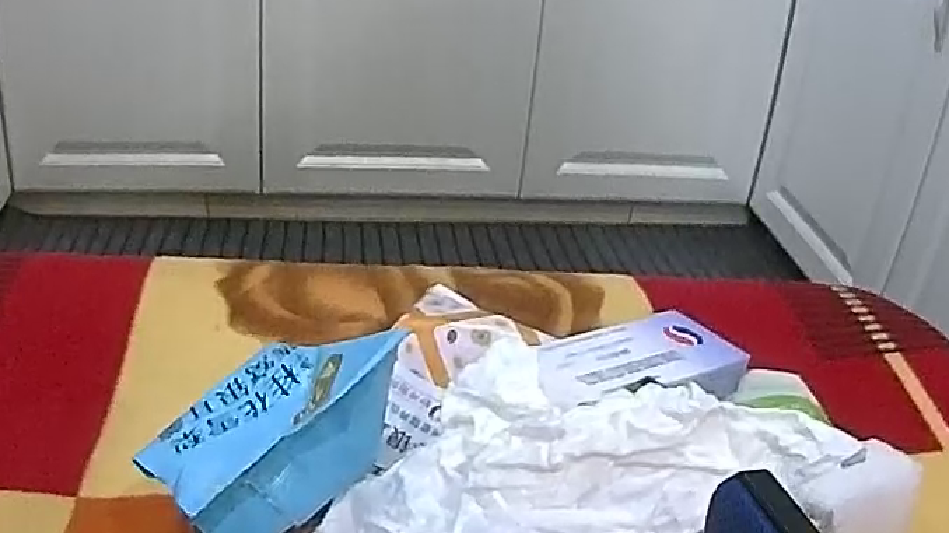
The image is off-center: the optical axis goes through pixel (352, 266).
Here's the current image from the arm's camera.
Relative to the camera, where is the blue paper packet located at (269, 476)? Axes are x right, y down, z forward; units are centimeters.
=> -2.0, 5.8, 21.4
